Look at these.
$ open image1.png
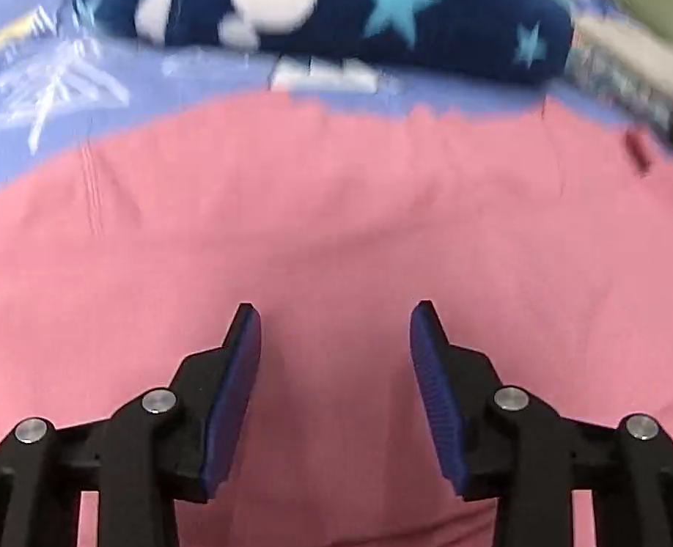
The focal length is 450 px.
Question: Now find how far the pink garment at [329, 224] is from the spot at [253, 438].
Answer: 84 millimetres

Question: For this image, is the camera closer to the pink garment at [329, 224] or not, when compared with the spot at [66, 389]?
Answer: no

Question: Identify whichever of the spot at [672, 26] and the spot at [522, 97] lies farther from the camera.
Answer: the spot at [672, 26]

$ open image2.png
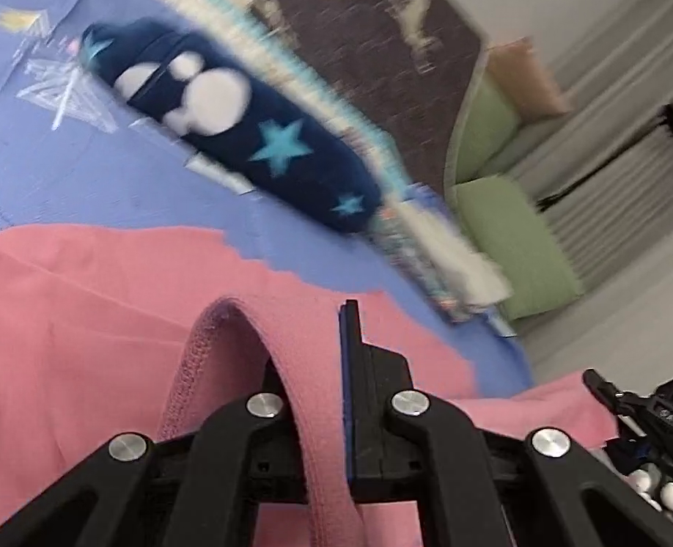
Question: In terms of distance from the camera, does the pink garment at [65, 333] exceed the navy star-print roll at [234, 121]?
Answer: no

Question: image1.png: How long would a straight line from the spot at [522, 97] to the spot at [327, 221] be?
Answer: 203 millimetres

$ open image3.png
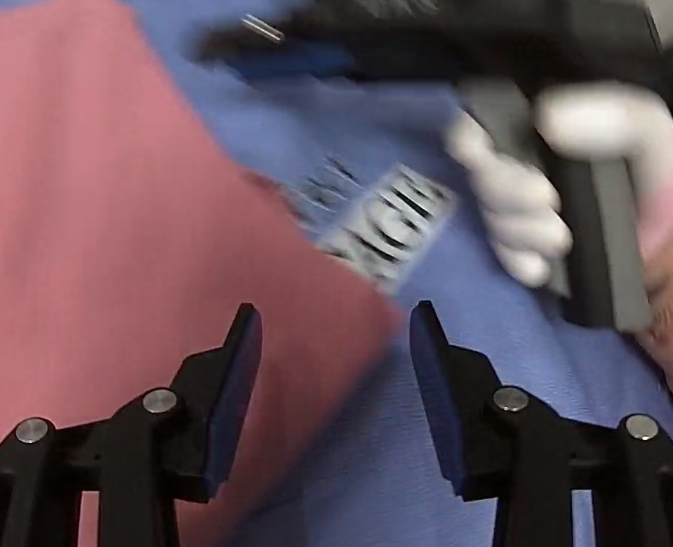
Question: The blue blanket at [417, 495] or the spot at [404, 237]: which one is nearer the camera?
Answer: the blue blanket at [417, 495]

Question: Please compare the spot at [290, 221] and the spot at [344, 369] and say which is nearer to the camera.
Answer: the spot at [344, 369]

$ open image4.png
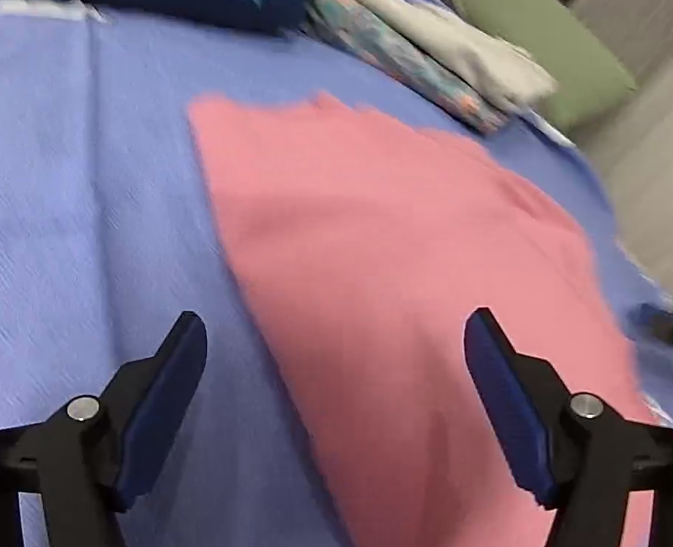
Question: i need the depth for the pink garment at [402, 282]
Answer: 184 millimetres

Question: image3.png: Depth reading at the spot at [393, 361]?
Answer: 175 millimetres

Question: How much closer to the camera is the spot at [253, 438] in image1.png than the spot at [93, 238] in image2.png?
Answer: 106 millimetres

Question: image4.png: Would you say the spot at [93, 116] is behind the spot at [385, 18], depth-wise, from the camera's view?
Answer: no

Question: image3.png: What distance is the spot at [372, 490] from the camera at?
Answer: 143 millimetres

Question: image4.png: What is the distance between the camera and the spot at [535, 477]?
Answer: 71 millimetres

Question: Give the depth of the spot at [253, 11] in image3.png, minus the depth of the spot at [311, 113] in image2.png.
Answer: -161 millimetres

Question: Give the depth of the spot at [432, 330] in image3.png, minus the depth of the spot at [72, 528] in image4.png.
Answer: 60 millimetres

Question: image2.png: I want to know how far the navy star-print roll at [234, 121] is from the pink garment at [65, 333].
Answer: 289 millimetres

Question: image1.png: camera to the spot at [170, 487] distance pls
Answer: 69 millimetres

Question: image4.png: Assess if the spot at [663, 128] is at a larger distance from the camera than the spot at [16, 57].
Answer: yes

